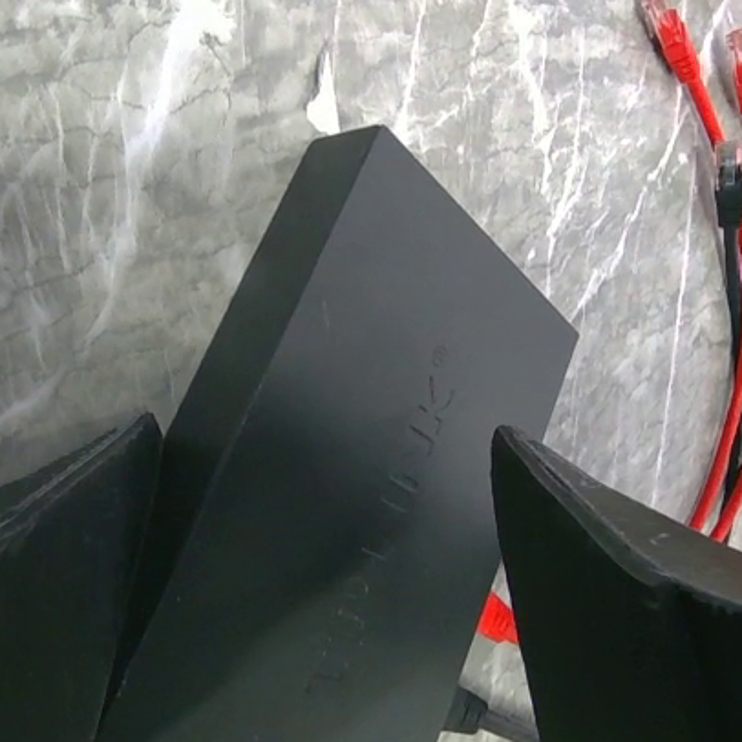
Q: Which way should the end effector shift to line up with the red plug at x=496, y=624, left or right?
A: right
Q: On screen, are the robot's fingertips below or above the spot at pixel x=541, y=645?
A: above
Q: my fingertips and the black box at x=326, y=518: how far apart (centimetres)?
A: 1.8
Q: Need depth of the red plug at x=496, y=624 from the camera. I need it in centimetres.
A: 23.0
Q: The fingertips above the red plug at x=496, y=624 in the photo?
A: yes
